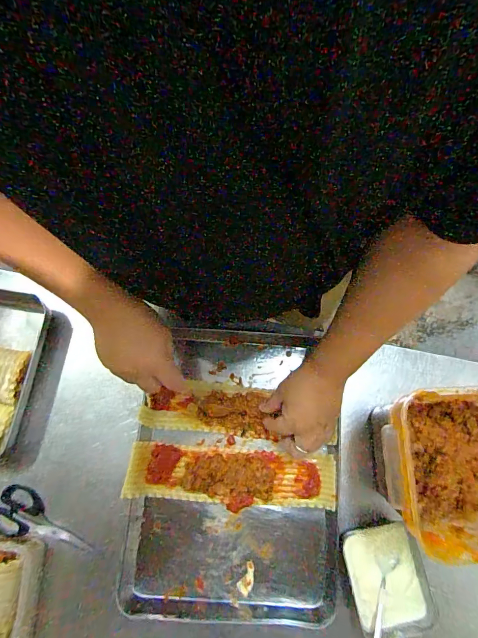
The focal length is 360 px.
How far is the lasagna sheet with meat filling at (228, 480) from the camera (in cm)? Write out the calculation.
Edges: (127, 469), (335, 487)
Real size: about 31.1 cm
Size in the image = sqrt((335 - 127)^2 + (487 - 469)^2) = 209 px
Distance from the camera = focal length * real size / size in the image = 360 * 31.1 / 209 = 53.6 cm
